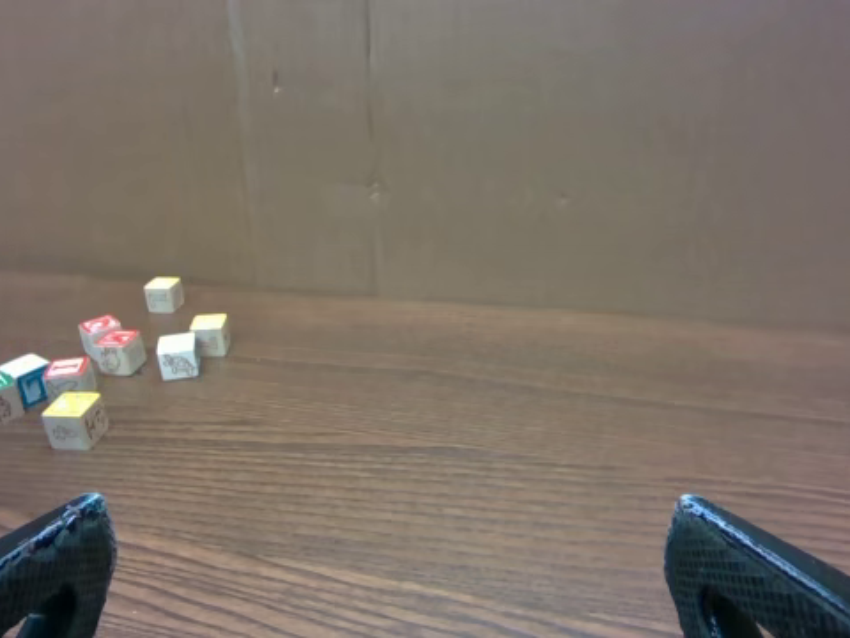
What is the distance that the fingertips are from the pale block at <75, 419>?
[A] 26 cm [B] 56 cm [C] 38 cm
=> C
